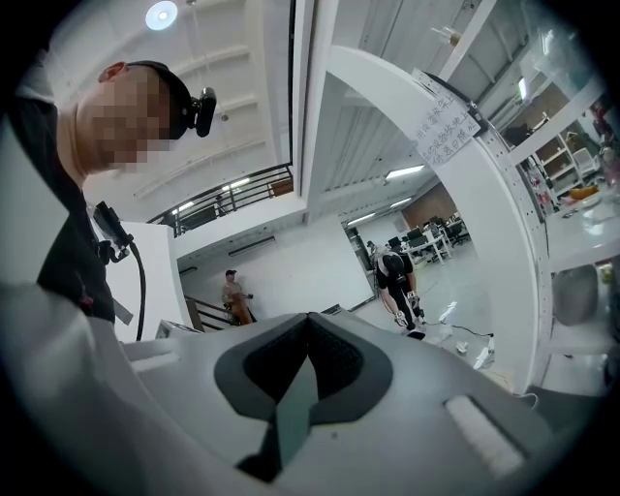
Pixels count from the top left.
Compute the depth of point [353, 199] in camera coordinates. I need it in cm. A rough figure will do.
about 418 cm
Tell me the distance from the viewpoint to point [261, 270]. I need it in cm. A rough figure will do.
about 369 cm
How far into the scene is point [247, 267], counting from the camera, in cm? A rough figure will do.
about 366 cm
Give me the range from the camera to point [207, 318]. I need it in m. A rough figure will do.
about 2.72 m
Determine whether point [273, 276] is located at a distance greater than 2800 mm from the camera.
yes
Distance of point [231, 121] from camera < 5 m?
yes
